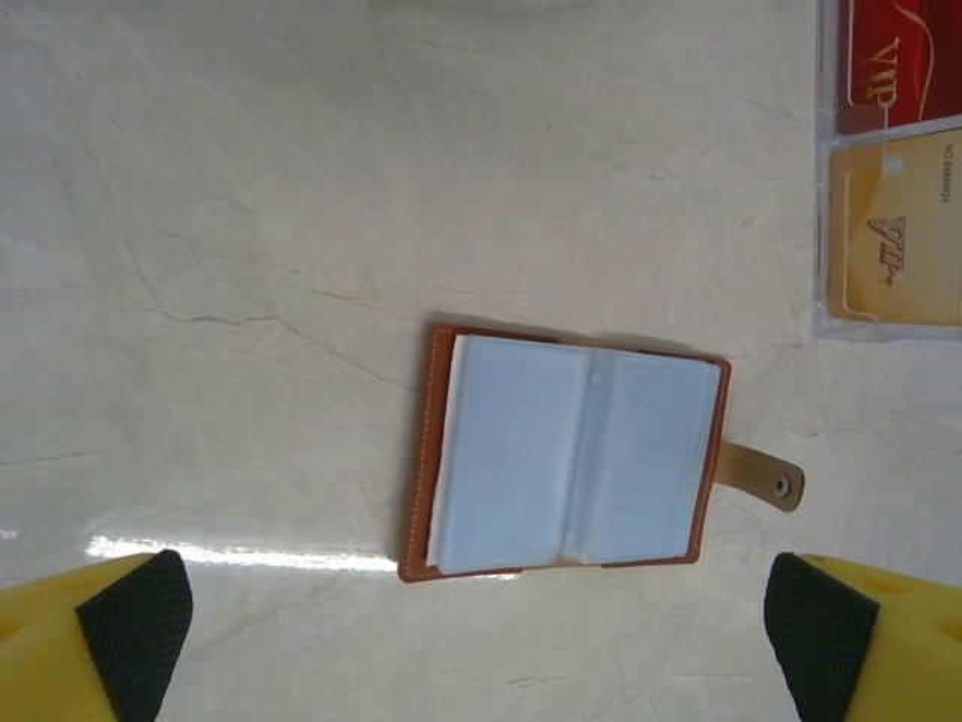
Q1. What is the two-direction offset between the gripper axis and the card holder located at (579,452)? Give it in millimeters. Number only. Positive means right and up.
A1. (46, -75)

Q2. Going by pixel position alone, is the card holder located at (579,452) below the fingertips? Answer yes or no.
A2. No.

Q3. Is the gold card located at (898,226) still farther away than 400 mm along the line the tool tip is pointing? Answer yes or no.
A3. No.

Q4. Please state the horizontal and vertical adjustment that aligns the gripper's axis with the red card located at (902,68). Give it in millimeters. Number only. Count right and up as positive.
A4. (197, 76)

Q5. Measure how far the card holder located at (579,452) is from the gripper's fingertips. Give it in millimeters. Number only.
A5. 169

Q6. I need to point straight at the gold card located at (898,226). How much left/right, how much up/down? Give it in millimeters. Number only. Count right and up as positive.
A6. (204, 8)

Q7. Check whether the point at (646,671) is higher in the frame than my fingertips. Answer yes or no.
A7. No.

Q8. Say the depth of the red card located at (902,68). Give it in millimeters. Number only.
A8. 267

